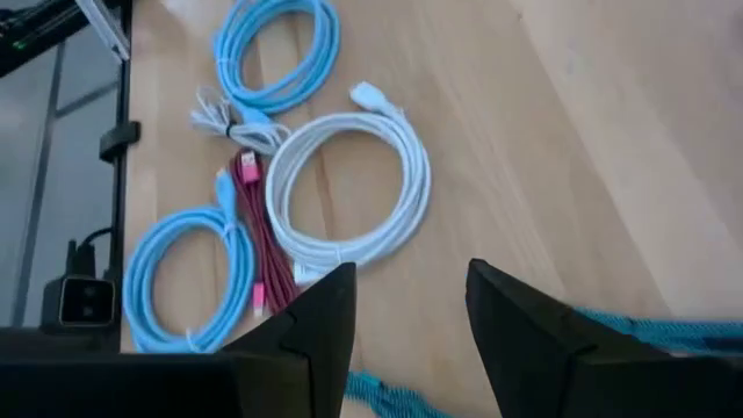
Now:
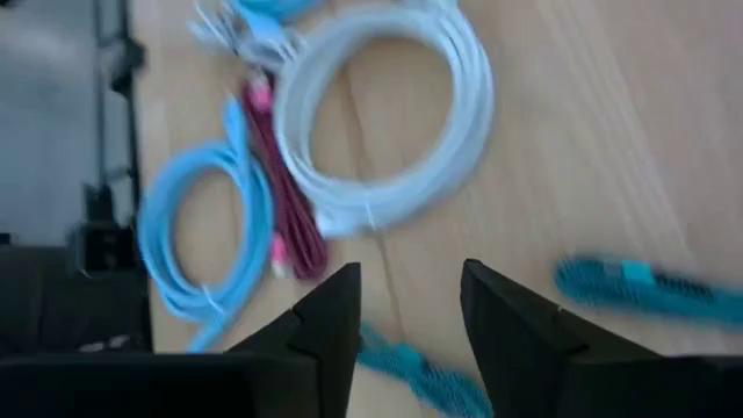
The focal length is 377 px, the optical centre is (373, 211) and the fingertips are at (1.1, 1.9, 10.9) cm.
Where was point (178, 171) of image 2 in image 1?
[165, 229]
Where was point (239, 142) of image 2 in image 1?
[229, 206]
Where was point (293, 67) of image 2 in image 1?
[280, 150]
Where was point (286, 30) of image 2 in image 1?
[272, 121]
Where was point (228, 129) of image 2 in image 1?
[218, 195]
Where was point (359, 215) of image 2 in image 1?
[330, 264]
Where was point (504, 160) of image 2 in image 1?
[439, 224]
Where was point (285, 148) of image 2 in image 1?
[272, 211]
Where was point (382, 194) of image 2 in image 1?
[349, 248]
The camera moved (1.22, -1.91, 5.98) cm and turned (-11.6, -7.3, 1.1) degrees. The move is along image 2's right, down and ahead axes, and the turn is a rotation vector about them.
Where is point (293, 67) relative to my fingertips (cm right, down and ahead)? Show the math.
Same point in image 1: (280, 150)
Lens distortion: small
With the camera's turn undone = (280, 150) rotated by (11.6, 7.3, -1.1) degrees = (324, 72)
Parallax in x = 324 - 293 = 31 px
Pixels from centre = 324 - 373 = -49 px
Depth = (focal length × move right - pixels from centre × move ahead) / parallax = (377 × 1.22 - (-49) × 5.98) / 31 = (459.94 - (-293.02)) / 31 = 752.96 / 31 = 24.3 cm
Right of the camera = (x - centre x) × depth / focal length = (293 - 373) × 24.3 / 377 = -5.2 cm
Down from the camera = (y - centre y) × depth / focal length = (67 - 211) × 24.3 / 377 = -9.3 cm
Offset = (right, down, depth) - fingertips = (-5.2, -9.3, 24.3) - (1.1, 1.9, 10.9) = (-6.3, -11.2, 13.4) cm
Between the fingers? no
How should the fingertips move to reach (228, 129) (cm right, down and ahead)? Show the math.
Same point in image 1: (218, 195)
Lens distortion: small
With the camera's turn undone = (218, 195) rotated by (11.6, 7.3, -1.1) degrees = (267, 122)
Parallax in x = 267 - 228 = 39 px
Pixels from centre = 267 - 373 = -106 px
Depth = (focal length × move right - pixels from centre × move ahead) / parallax = (377 × 1.22 - (-106) × 5.98) / 39 = (459.94 - (-633.88)) / 39 = 1093.82 / 39 = 28.0 cm
Right of the camera = (x - centre x) × depth / focal length = (228 - 373) × 28.0 / 377 = -10.8 cm
Down from the camera = (y - centre y) × depth / focal length = (129 - 211) × 28.0 / 377 = -6.1 cm
Offset = (right, down, depth) - fingertips = (-10.8, -6.1, 28.0) - (1.1, 1.9, 10.9) = (-11.9, -8.0, 17.1) cm
Between the fingers? no
